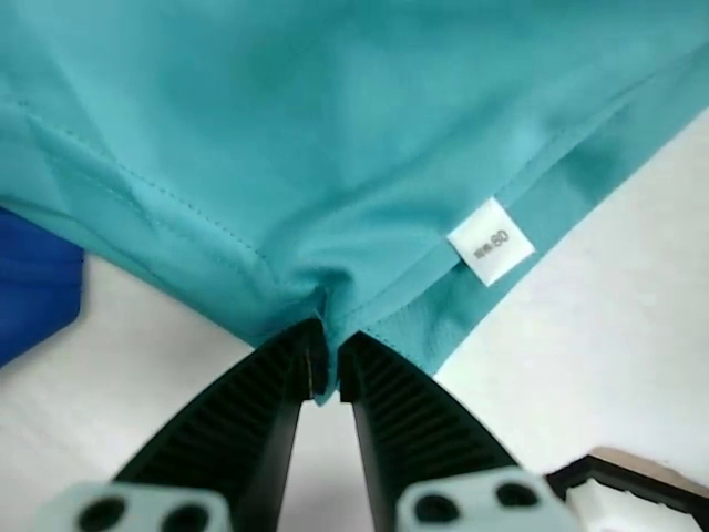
1. What's the range from the camera to the spot at pixel <245, 70>?
(1) 4.1 centimetres
(2) 11.0 centimetres
(3) 18.0 centimetres
(4) 6.7 centimetres
(2) 11.0 centimetres
2. Taking 5.8 centimetres as the threshold, is the spot at pixel <695, 176> beyond it from the camera?
(1) Yes
(2) No
(1) Yes
3. Is the spot at pixel <568, 472> or the spot at pixel <533, 289> the nearer one?
(1) the spot at pixel <533, 289>
(2) the spot at pixel <568, 472>
(1) the spot at pixel <533, 289>
4. Distance of the spot at pixel <468, 320> from the lens?
(1) 13.6 centimetres
(2) 8.6 centimetres
(1) 13.6 centimetres
5. Tell me the distance from the camera to the spot at pixel <308, 376>.
(1) 11.9 centimetres
(2) 31.8 centimetres
(3) 51.9 centimetres
(4) 19.4 centimetres
(1) 11.9 centimetres
6. Give me the direct distance from the spot at pixel <468, 320> to the spot at pixel <533, 289>.
2.0 centimetres.
